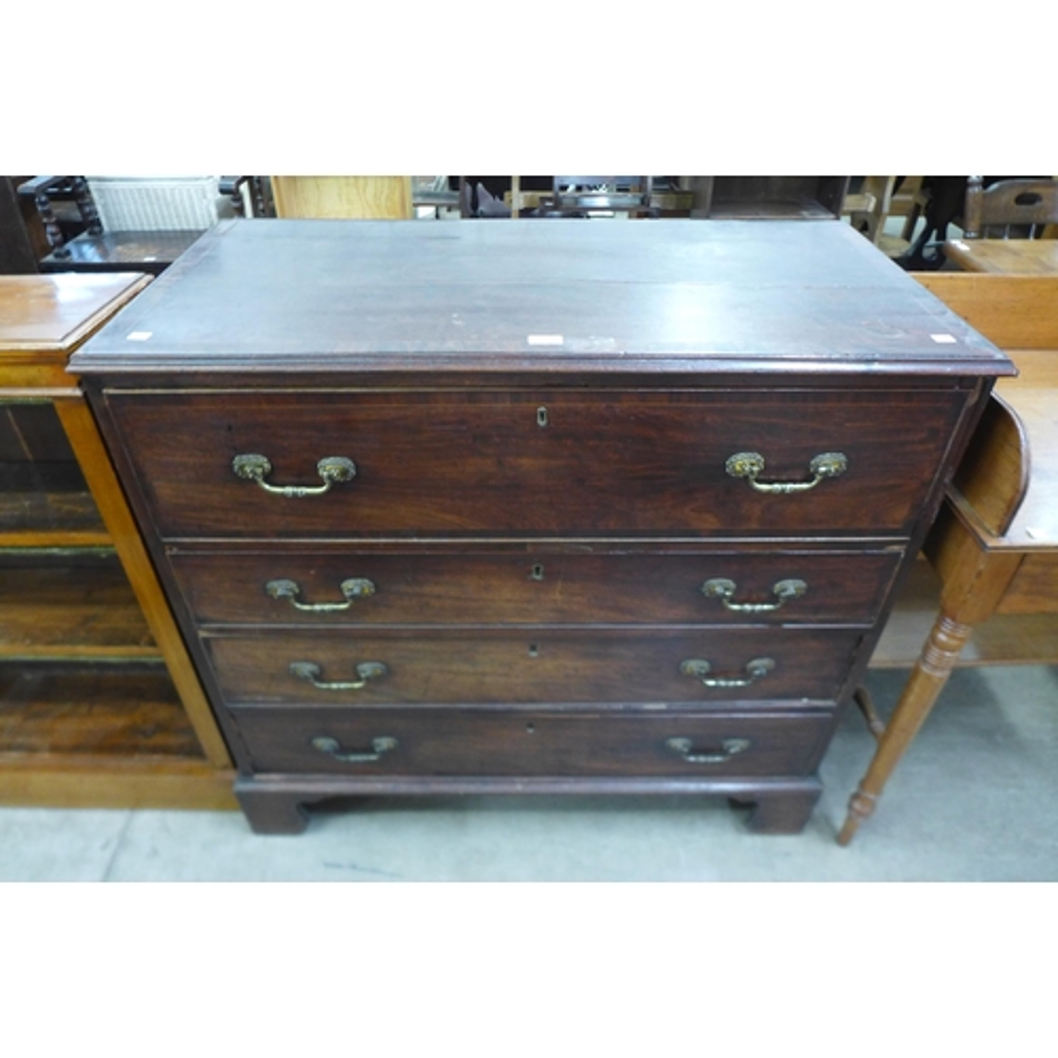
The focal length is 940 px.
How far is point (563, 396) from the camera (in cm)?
102.4
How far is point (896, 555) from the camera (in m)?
1.16
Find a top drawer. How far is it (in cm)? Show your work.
Pixel: (532, 464)
Edges: (132, 458), (944, 451)
Span in pixels = √((944 − 132)² + (458 − 451)²) = 812 px
Actual span ≈ 92.3 cm
Distance from the camera = focal length × actual span ÷ span in pixels = 940 × 92.3 ÷ 812 = 106.8 cm
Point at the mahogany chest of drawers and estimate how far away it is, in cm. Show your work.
Pixel: (536, 494)
Edges: (136, 506), (942, 487)
Span in pixels = √((942 − 136)² + (506 − 487)²) = 806 px
Actual span ≈ 98.0 cm
Distance from the camera = focal length × actual span ÷ span in pixels = 940 × 98.0 ÷ 806 = 114.3 cm
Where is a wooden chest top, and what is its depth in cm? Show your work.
Pixel: (538, 303)
Edges: (106, 329), (1001, 354)
Span in pixels = √((1001 − 106)² + (354 − 329)²) = 895 px
Actual span ≈ 106.0 cm
Distance from the camera = focal length × actual span ÷ span in pixels = 940 × 106.0 ÷ 895 = 111.3 cm
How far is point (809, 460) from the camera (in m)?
1.07
